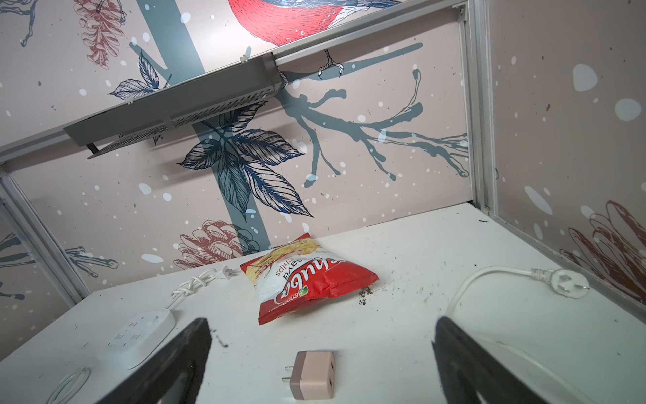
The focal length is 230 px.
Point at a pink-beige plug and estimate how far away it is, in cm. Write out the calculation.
Location: (310, 382)
Endpoints: (291, 375), (334, 375)
Span in pixels = 334 − 291 = 43 px
Actual span ≈ 5.0 cm
Distance = focal length × actual span / span in pixels = 230 × 5.0 / 43 = 26.7 cm
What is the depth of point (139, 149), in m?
0.596
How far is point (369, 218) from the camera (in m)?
0.619
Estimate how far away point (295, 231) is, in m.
0.641
